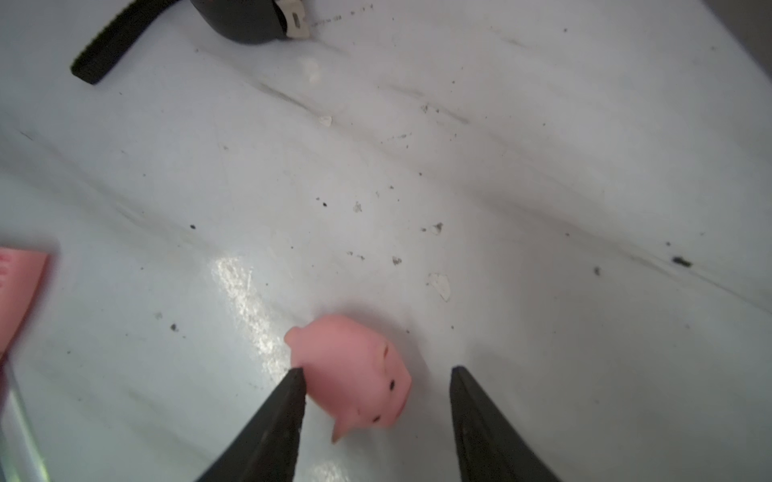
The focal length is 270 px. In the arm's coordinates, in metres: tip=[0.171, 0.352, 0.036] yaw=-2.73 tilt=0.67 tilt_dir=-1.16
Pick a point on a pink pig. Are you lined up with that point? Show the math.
Pink pig: pixel (355, 376)
Where the gripper would land, going straight down: (373, 381)
Gap right in the image ~ -0.006 m
Gap up in the image ~ 0.001 m
Image right, in the arm's axes = (cos(yaw), sin(yaw)) = (cos(-2.73), sin(-2.73)) = (-0.916, -0.400)
Image up, in the arm's axes = (-sin(yaw), cos(yaw)) = (0.400, -0.916)
Move = gap right * image right + gap up * image up = -0.006 * (-0.916, -0.400) + 0.001 * (0.400, -0.916) = (0.006, 0.001) m
Goal = tip + move = (0.171, 0.352) + (0.006, 0.001) = (0.177, 0.353) m
Distance to move = sqrt(0.006**2 + 0.001**2) = 0.006 m
Lined up (within 0.02 m)? 0.006 < 0.02, so yes
